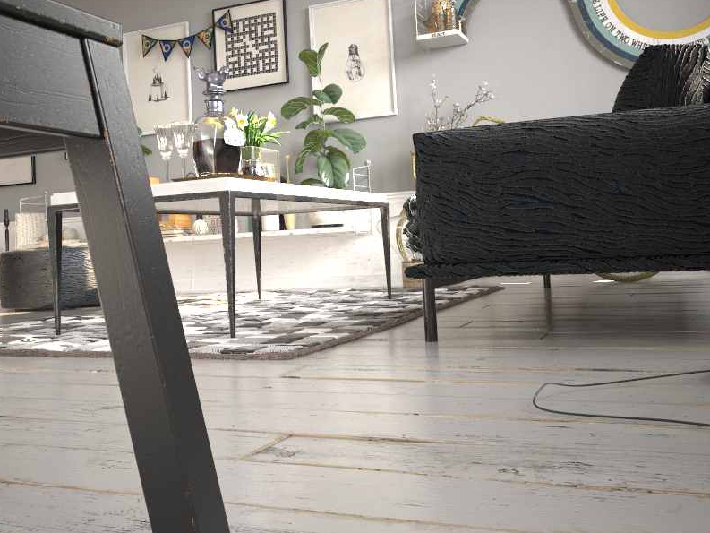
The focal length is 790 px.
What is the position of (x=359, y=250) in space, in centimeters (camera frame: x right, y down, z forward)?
(3, -11, 518)

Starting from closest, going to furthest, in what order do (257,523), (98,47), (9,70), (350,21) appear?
1. (9,70)
2. (98,47)
3. (257,523)
4. (350,21)

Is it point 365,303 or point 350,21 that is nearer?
point 365,303

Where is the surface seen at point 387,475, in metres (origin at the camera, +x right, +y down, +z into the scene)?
(0.04, 0.25, 0.99)

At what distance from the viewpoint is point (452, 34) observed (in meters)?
4.60

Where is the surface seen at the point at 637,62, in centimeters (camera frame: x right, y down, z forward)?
(80, -58, 223)

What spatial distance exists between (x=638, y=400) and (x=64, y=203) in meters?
2.00

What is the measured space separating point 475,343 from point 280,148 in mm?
3457

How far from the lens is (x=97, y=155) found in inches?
21.4

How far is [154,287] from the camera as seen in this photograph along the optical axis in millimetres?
557

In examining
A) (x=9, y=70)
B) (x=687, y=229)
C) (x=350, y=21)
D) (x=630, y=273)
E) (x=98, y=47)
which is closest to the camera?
(x=9, y=70)

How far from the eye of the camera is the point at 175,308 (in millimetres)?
576

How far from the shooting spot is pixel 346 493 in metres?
0.93

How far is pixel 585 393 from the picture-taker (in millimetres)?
1447

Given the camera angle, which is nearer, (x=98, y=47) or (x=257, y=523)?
(x=98, y=47)

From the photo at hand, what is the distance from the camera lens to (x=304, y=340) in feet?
7.46

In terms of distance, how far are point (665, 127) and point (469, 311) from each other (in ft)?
4.33

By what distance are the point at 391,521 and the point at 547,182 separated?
135 centimetres

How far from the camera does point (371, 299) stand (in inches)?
146

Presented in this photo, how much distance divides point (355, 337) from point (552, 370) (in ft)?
2.59

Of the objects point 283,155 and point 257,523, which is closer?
point 257,523

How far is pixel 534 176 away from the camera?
2.03 m

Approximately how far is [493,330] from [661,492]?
1.57 m
